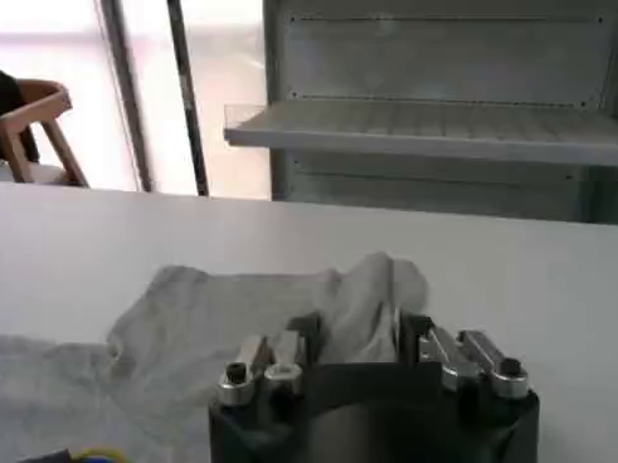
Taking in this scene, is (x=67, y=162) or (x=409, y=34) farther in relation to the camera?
(x=67, y=162)

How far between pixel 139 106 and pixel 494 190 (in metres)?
1.36

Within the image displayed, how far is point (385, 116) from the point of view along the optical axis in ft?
3.27

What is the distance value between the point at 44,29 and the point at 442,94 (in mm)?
1522

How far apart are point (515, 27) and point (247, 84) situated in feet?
2.89

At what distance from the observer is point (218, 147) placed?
1.63 metres

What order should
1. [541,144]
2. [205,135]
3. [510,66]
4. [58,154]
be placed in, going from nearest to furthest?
[541,144] < [510,66] < [58,154] < [205,135]

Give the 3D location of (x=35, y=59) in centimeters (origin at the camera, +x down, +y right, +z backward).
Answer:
(-67.8, -107.3, -172.4)

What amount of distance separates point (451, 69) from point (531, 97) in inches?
9.02

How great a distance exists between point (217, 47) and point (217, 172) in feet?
1.54

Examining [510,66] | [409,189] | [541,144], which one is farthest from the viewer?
[409,189]

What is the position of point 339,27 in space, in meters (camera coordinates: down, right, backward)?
(-0.551, 0.083, -1.105)

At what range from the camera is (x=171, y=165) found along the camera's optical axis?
68.73 inches

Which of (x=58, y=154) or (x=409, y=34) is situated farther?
(x=58, y=154)

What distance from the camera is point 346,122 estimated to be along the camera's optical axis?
3.116ft

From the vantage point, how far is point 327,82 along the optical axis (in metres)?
1.18

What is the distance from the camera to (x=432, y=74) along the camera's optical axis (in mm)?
1096

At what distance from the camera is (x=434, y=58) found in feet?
3.53

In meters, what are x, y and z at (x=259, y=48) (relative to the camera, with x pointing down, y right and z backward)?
(-0.612, -0.161, -1.398)

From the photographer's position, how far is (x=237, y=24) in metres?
1.39

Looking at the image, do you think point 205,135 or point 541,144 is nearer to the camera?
point 541,144

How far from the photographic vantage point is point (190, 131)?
2.736 ft

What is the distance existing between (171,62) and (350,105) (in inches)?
31.42
